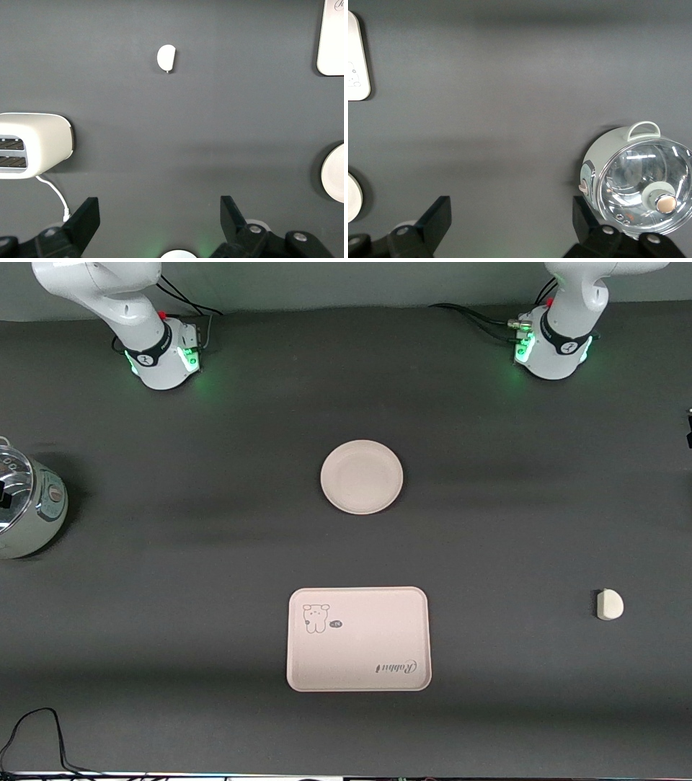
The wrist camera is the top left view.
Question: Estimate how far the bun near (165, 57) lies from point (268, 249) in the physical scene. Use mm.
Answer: ~499mm

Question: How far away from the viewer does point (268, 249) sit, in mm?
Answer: ~98mm

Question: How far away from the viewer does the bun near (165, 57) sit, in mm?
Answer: ~528mm

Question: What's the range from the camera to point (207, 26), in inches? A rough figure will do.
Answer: ~21in

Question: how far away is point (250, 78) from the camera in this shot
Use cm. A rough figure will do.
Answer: ~56cm

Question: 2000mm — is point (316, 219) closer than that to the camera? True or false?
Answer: true

